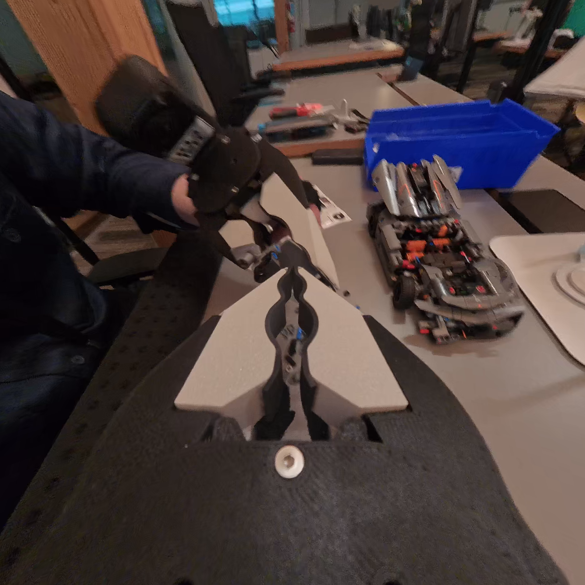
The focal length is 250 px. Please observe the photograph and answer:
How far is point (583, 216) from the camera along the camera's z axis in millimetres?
404

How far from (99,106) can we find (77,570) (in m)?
0.185

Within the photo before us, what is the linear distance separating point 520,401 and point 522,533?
0.879 feet

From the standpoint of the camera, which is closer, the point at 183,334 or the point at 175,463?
the point at 175,463

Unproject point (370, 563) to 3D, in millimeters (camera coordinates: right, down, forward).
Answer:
(12, 42, 38)

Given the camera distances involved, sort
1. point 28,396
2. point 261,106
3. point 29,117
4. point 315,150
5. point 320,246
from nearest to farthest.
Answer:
1. point 320,246
2. point 28,396
3. point 29,117
4. point 315,150
5. point 261,106

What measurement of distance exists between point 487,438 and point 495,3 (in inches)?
300.44

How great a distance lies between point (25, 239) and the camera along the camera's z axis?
0.259 meters

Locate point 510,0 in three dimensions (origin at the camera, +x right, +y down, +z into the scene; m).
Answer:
(3.973, -5.315, 4.466)

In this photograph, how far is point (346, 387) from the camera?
68mm

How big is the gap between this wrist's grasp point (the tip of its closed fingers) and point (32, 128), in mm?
386

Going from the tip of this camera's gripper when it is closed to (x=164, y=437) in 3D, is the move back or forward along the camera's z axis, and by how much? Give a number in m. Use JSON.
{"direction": "back", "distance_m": 0.096}

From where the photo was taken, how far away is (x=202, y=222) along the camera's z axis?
8.50 inches

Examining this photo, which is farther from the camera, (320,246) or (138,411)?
(320,246)

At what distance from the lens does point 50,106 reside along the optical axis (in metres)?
1.968

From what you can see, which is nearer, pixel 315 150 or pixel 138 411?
pixel 138 411

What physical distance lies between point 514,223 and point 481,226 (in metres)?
0.051

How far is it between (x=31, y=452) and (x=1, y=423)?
0.161ft

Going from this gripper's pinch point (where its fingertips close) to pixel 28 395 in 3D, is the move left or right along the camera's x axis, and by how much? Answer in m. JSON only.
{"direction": "left", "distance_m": 0.247}

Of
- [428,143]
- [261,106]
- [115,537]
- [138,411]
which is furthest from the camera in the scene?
[261,106]

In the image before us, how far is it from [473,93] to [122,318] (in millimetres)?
4855

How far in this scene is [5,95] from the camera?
11.19 inches

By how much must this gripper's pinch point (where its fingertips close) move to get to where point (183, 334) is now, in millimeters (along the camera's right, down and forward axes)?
(-138, 68, 156)

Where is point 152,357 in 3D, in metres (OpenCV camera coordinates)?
(-0.164, 0.076, 0.288)

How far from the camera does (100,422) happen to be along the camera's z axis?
0.242 m

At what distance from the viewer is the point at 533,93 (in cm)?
34.9

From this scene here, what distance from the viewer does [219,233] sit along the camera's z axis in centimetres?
21.0
